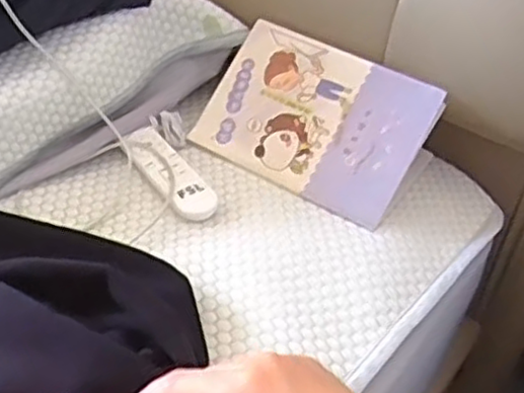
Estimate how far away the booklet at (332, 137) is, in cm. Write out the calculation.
Opposite edges: (226, 70), (411, 163)
Physical size ≈ 18.9 cm
Apparent size = √((411 − 226)² + (163 − 70)²) = 207 px
Focal length ≈ 720 px
Distance from the camera = focal length × physical size ÷ apparent size = 720 × 18.9 ÷ 207 = 65.7 cm
